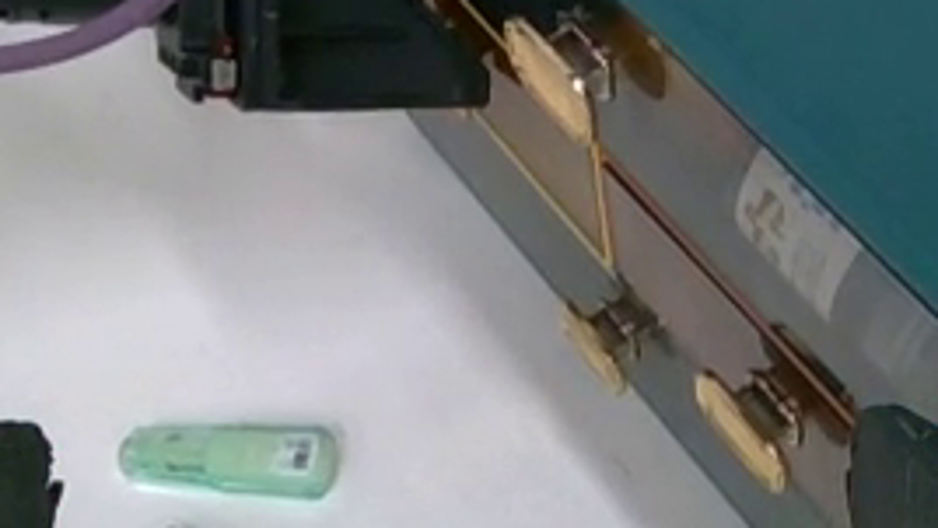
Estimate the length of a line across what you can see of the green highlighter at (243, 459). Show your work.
Physical span ≈ 8.7 cm
Edge pixels: (120, 453), (337, 464)
Span in the image = √((337 − 120)² + (464 − 453)²) = 217 px
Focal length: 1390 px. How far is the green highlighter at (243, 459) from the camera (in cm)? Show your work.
Distance = focal length × physical span ÷ span in the image = 1390 × 8.7 ÷ 217 = 55.7 cm
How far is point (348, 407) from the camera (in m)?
0.541
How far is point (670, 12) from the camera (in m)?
0.321
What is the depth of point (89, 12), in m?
0.387
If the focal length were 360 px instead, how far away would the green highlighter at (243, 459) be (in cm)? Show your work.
Distance = focal length × physical span ÷ span in the image = 360 × 8.7 ÷ 217 = 14.4 cm
